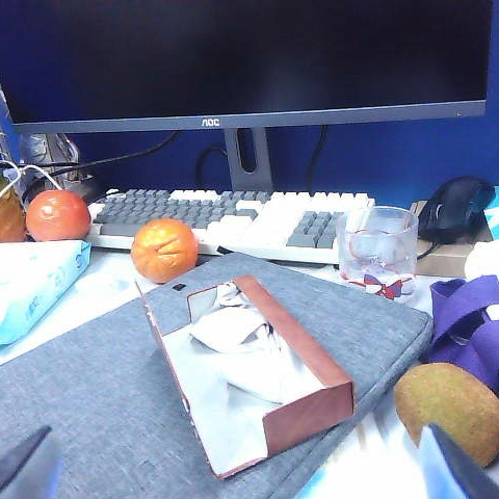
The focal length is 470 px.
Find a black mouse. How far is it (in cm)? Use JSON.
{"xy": [453, 206], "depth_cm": 51.6}
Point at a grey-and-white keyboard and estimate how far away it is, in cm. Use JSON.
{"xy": [238, 218], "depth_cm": 62.9}
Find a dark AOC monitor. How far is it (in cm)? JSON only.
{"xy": [238, 57], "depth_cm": 52.9}
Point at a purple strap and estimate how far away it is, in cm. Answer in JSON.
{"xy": [498, 358], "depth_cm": 30.6}
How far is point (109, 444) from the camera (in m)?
0.303
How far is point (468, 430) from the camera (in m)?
0.277
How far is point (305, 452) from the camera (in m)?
0.283
